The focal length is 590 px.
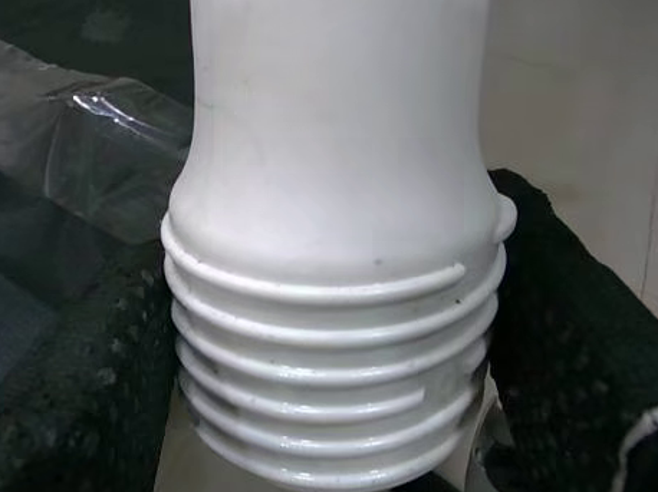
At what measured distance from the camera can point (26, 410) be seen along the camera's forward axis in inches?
2.24

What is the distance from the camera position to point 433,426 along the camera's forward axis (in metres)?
0.074

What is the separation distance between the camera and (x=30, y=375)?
0.200 ft

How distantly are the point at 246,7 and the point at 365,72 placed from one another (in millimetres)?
15

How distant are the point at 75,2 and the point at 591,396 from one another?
12.55 inches

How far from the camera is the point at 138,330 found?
6.9 centimetres

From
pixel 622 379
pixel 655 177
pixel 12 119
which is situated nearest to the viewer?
pixel 622 379

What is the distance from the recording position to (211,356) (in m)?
0.070

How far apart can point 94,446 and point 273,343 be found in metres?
0.022

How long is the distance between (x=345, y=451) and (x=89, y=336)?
3.3 centimetres

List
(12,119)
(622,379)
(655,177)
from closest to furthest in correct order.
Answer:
(622,379)
(12,119)
(655,177)

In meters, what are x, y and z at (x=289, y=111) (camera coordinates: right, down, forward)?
(-0.005, -0.015, 0.065)

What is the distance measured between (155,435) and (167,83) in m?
0.207

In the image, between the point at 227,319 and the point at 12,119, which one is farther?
the point at 12,119

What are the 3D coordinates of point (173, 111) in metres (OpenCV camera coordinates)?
(-0.066, -0.057, 0.239)

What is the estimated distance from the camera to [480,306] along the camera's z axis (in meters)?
0.073

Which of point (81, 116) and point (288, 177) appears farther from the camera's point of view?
point (81, 116)

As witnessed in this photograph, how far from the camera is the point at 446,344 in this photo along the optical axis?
0.233 ft

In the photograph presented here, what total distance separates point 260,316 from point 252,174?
0.017 metres

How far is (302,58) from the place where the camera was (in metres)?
0.062

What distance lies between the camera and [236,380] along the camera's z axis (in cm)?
7.1

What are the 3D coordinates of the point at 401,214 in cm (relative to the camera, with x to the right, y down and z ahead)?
(0.8, -0.4, 6.7)

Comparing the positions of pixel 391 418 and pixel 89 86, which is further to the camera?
pixel 89 86
